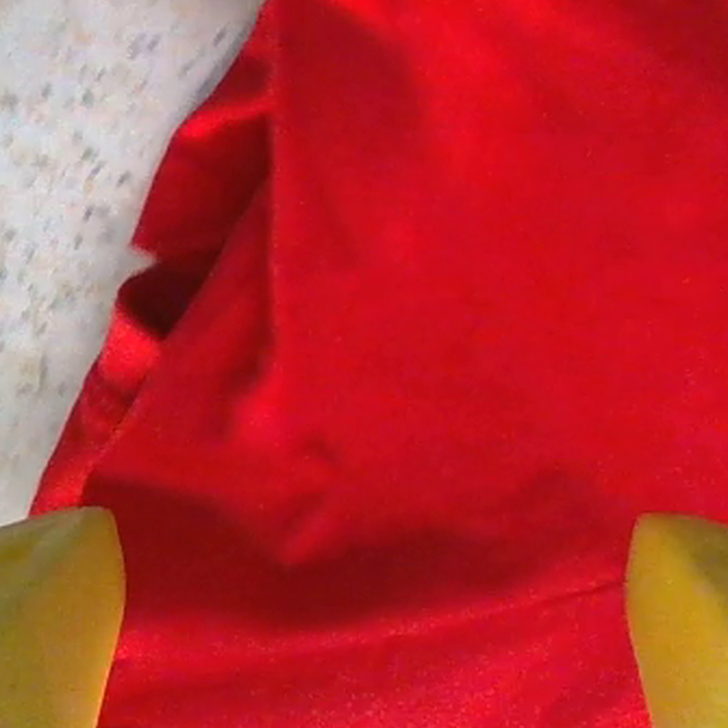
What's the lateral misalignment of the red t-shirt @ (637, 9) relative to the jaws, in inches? right by 2.0 inches
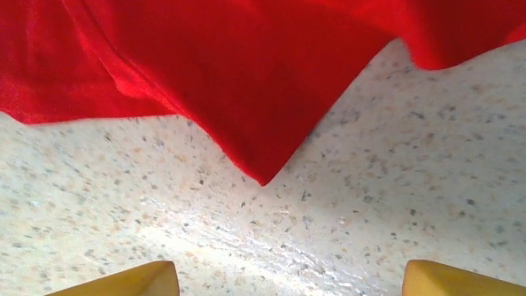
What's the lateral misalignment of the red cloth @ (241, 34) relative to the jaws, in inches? left by 0.7 inches
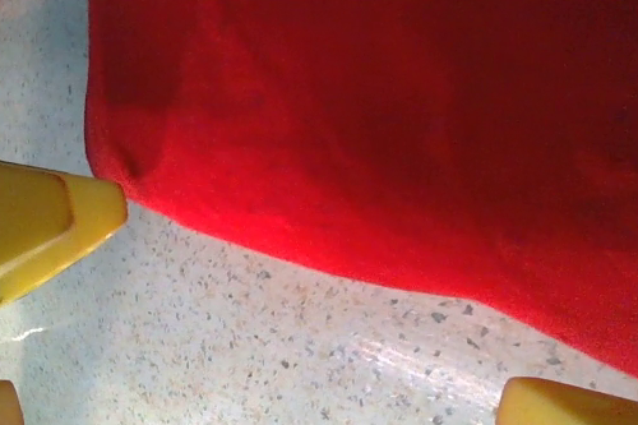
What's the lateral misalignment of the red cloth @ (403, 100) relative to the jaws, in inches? right by 1.4 inches
